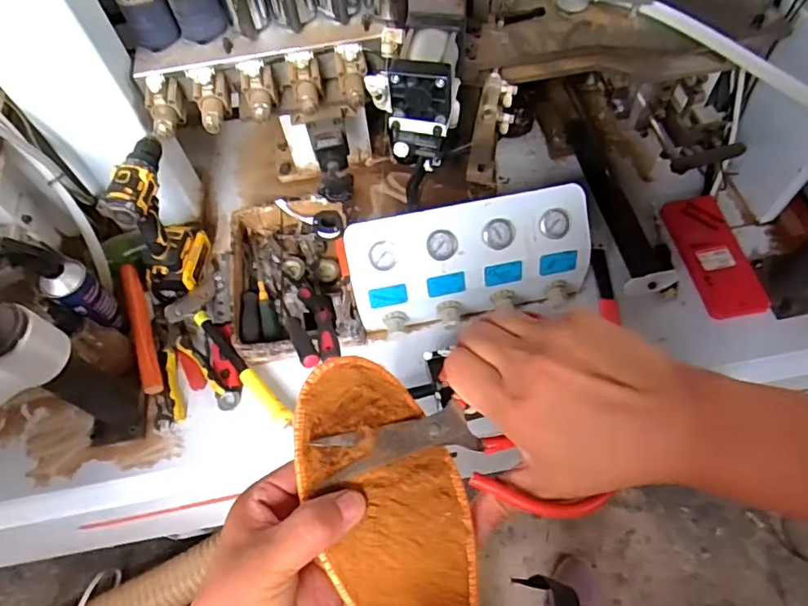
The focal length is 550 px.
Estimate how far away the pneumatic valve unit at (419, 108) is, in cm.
72.7
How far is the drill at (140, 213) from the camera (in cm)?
92.8
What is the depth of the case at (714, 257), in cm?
97.8
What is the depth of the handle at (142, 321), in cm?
94.1
